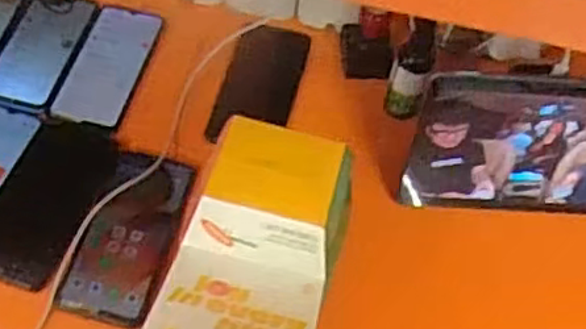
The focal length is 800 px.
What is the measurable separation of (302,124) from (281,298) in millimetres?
288

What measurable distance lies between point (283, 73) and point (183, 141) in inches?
5.39

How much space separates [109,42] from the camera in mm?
851

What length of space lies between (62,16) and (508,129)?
482 millimetres

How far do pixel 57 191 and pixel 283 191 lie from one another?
0.280m

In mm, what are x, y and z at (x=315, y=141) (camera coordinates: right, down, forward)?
(17, -17, 601)

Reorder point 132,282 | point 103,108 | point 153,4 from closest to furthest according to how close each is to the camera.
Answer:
point 132,282
point 103,108
point 153,4

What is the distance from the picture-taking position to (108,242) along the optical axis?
70.9cm

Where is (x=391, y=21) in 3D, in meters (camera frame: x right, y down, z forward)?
(0.103, -0.149, 0.845)

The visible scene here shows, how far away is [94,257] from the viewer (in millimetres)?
702

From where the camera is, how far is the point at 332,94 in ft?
2.766

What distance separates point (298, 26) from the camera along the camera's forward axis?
2.919 ft

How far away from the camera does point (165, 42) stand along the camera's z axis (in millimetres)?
863

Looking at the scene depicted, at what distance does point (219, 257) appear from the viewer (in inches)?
22.61

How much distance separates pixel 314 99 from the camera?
0.837 m

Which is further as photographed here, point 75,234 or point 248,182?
point 75,234

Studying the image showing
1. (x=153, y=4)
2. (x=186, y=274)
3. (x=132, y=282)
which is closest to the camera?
(x=186, y=274)

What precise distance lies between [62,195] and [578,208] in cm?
49.3

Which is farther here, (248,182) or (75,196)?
(75,196)

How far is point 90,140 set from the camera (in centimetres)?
78.2

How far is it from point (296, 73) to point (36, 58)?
273mm

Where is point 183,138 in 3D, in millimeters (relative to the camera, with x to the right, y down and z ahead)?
(-109, -26, 797)

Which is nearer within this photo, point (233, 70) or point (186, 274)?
point (186, 274)
